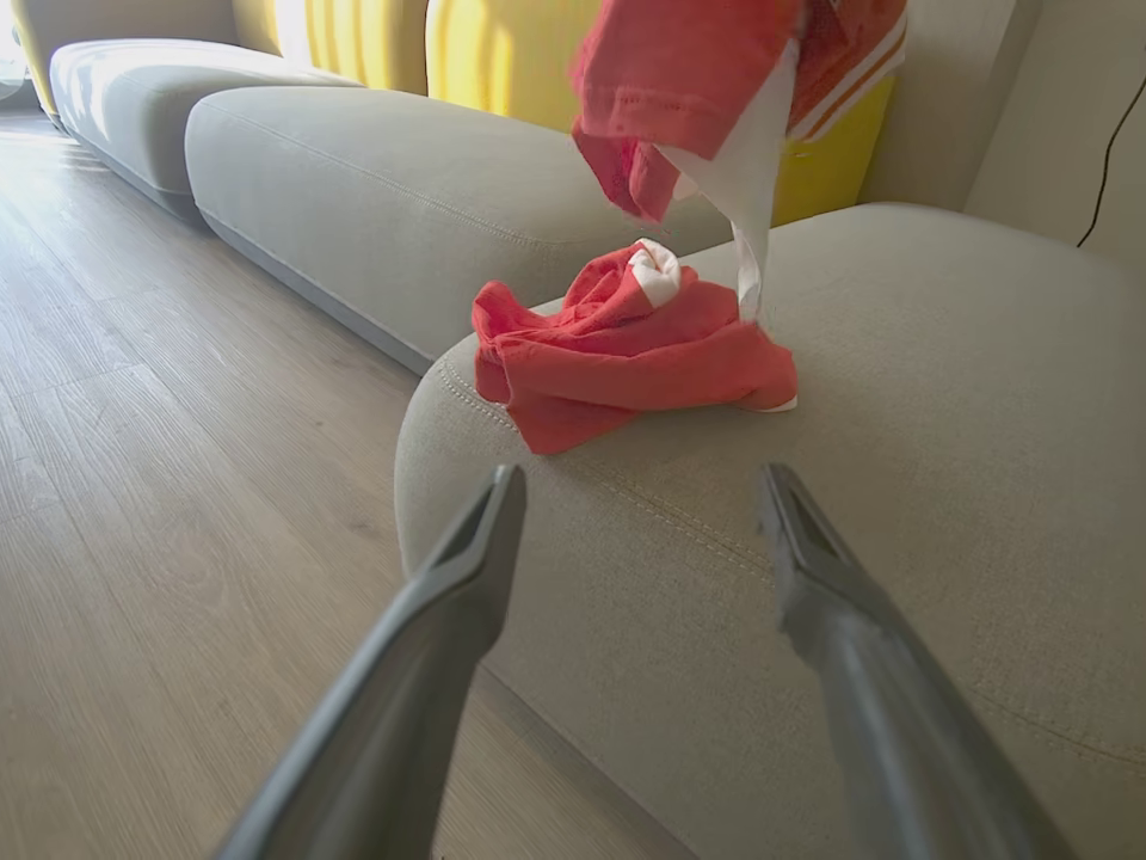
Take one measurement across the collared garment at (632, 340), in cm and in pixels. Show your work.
Real size ≈ 16.4 cm
Edge pixels: (476, 372), (739, 319)
Size in the image = √((739 - 476)² + (372 - 319)²) = 268 px
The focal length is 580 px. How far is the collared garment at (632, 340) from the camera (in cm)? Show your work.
Depth = focal length × real size / size in the image = 580 × 16.4 / 268 = 35.5 cm
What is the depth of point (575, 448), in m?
0.367
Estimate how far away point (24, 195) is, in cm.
157.0
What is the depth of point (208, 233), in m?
1.458
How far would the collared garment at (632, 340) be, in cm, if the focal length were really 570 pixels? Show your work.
Depth = focal length × real size / size in the image = 570 × 16.4 / 268 = 34.9 cm
